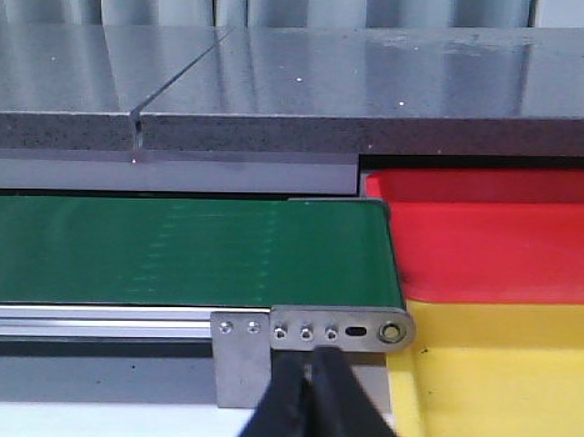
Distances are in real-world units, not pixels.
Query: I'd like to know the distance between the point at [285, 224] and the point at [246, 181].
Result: Around 21.5 cm, point to point.
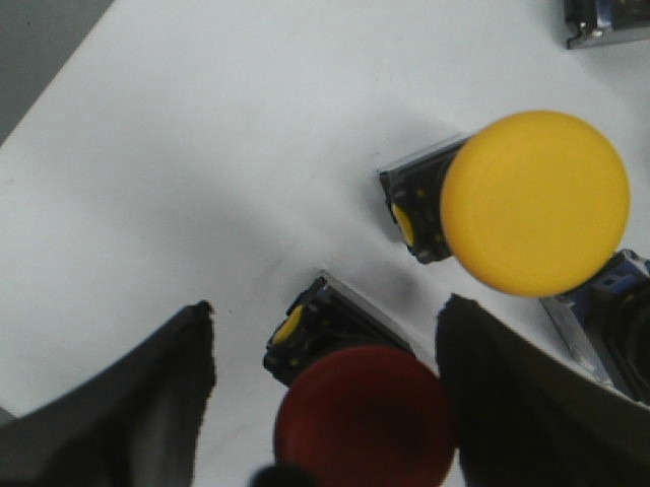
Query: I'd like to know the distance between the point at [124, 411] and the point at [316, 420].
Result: Around 3.9 cm, point to point.
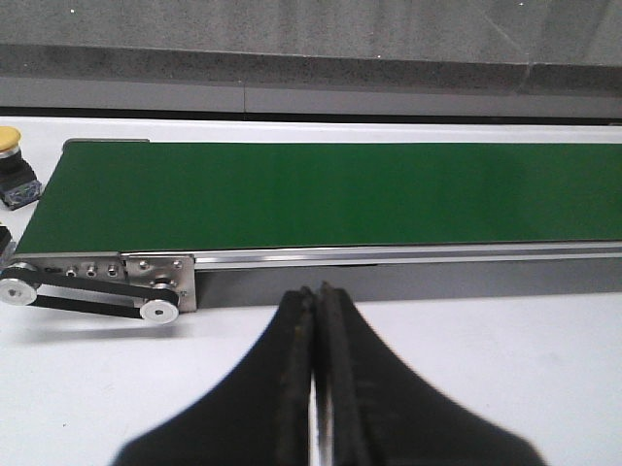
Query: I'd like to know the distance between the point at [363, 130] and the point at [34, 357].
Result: Around 45.9 cm, point to point.
